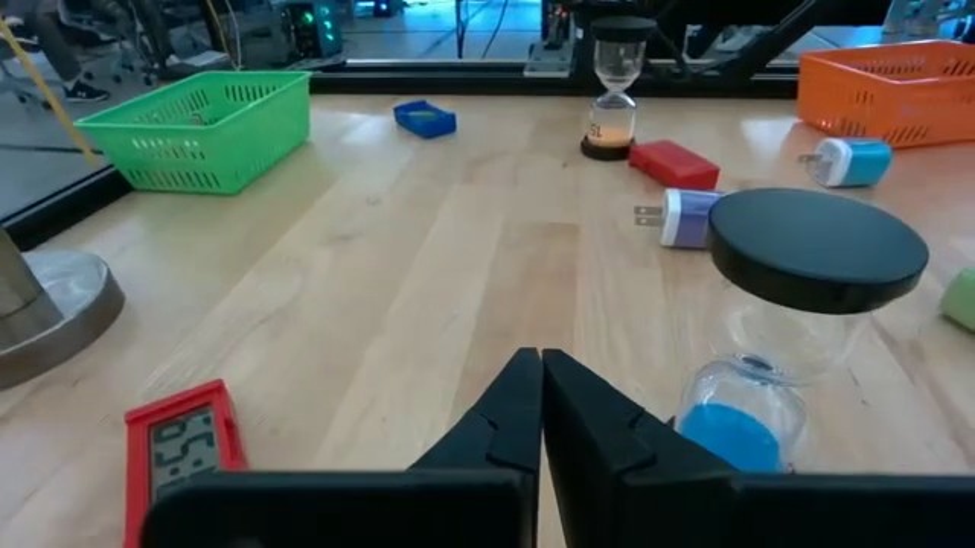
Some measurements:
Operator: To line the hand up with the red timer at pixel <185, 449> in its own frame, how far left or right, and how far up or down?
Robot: left: 120 mm, down: 62 mm
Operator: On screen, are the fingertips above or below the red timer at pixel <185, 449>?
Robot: above
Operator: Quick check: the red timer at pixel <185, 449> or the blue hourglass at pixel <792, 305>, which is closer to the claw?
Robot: blue hourglass
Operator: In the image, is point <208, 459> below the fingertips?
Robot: yes
